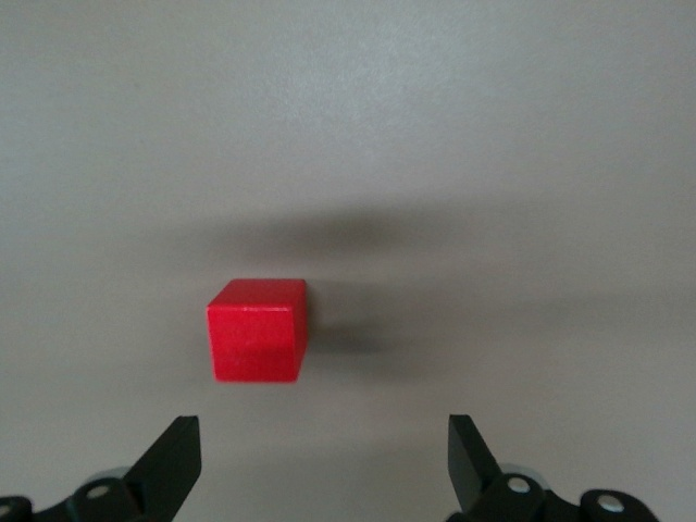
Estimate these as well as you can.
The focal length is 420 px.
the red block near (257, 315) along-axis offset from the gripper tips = 0.056 metres
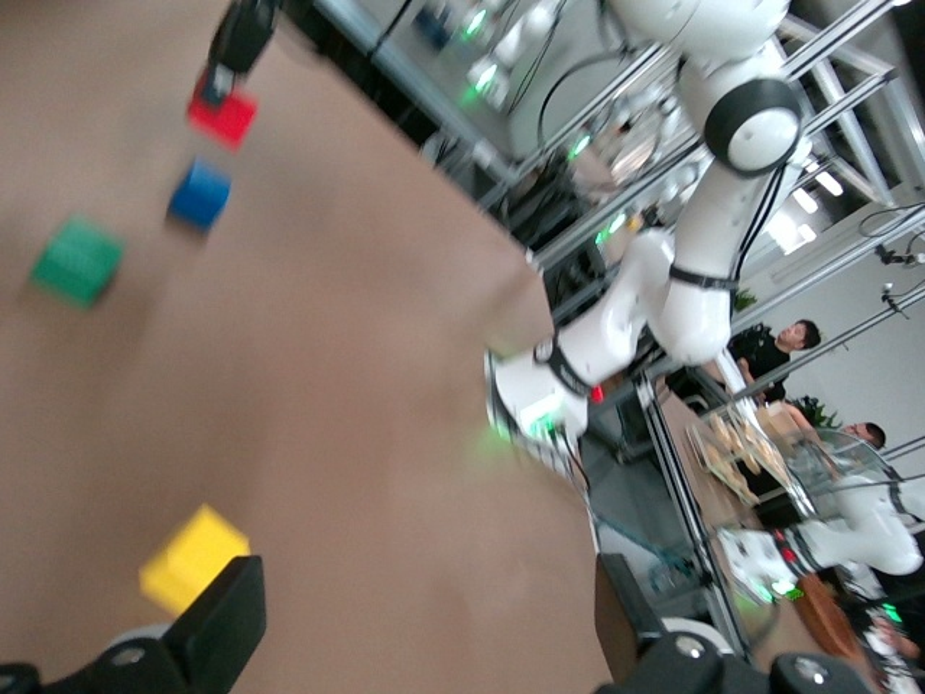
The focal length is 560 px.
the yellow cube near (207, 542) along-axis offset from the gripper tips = 0.261 metres
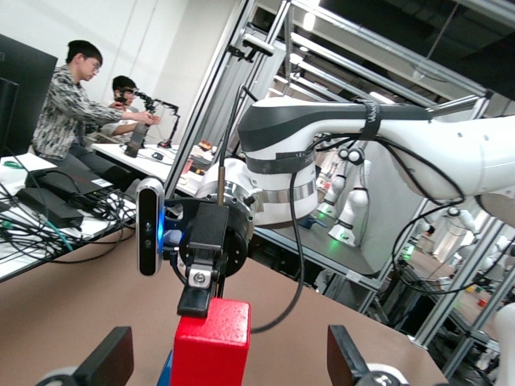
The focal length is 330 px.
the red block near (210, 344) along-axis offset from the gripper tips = 0.103 metres
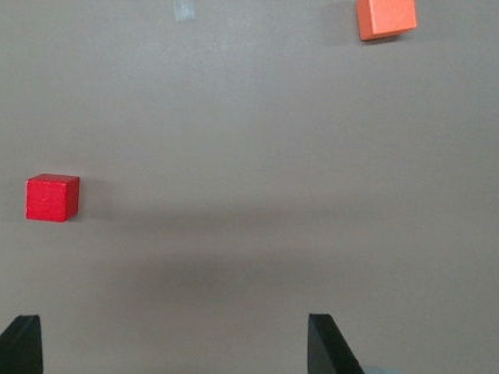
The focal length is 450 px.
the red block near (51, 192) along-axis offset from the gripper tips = 0.356 metres
